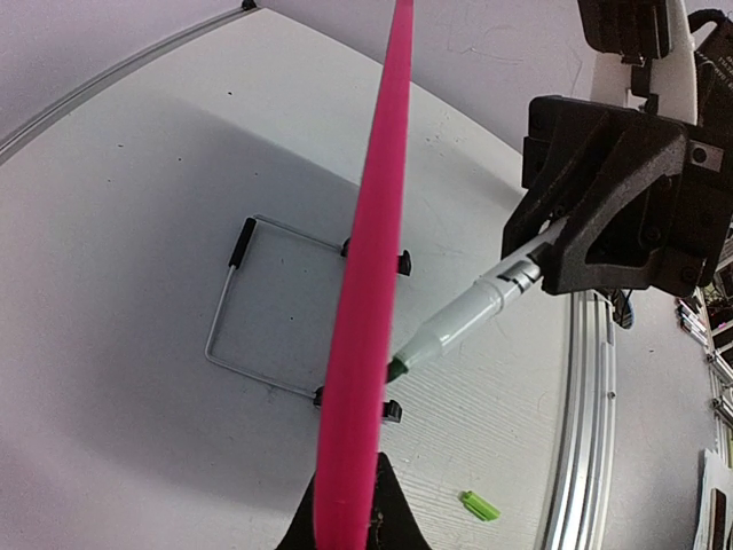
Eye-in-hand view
[request] Were both items moved onto the same ray from the camera without changing their distances, which would be the occluder, the pink bar or the green cap at pixel (472, 501)?
[reply] The pink bar
[request] Rotating the picture 90 degrees counterclockwise, which would sit farther right, the green cap at pixel (472, 501) or the pink bar?
[reply] The green cap
